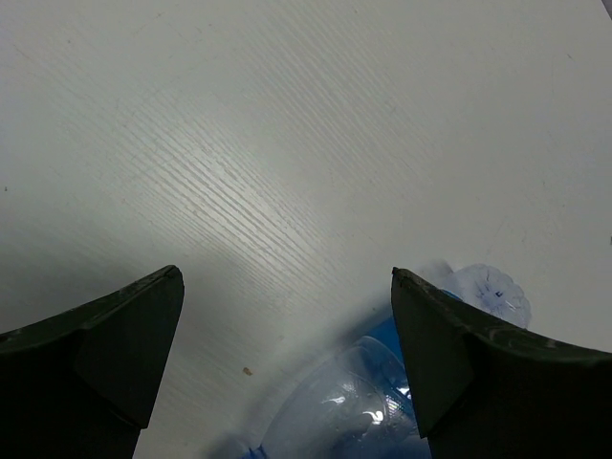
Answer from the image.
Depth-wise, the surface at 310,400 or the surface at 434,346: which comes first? The surface at 434,346.
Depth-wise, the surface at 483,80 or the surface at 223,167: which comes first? The surface at 223,167.
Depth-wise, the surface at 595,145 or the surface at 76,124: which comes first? The surface at 76,124.
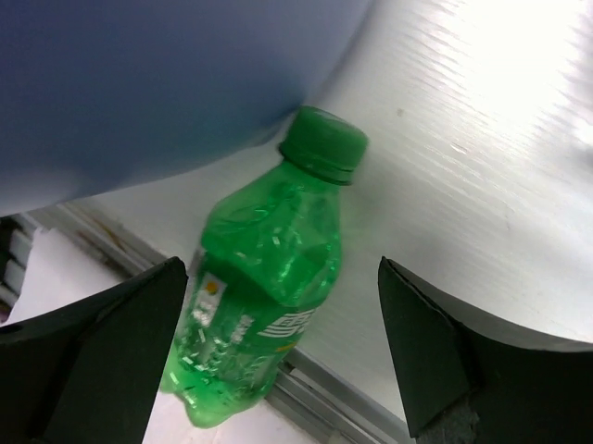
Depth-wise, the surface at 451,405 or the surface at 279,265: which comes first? The surface at 451,405.
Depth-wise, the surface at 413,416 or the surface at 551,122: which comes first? The surface at 413,416.
